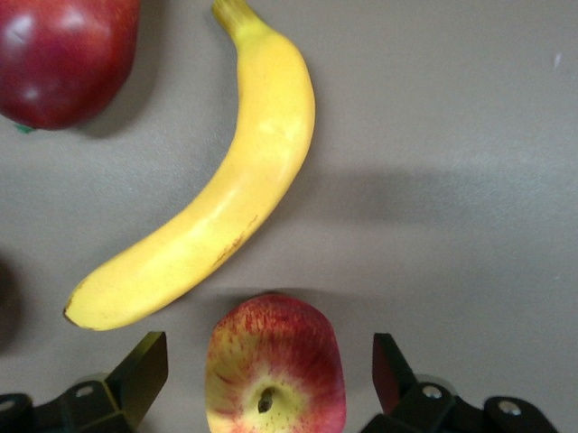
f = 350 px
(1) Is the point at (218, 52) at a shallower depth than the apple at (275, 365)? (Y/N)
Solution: N.
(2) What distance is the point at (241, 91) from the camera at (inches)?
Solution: It's 6.8 in away.
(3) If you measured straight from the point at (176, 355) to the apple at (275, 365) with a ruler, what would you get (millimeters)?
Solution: About 91 mm.
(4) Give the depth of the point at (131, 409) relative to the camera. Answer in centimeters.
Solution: 11.8 cm, roughly.
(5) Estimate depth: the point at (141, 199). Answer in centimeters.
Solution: The point at (141, 199) sits about 20.1 cm away.
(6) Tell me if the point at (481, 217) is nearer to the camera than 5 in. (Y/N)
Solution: N.
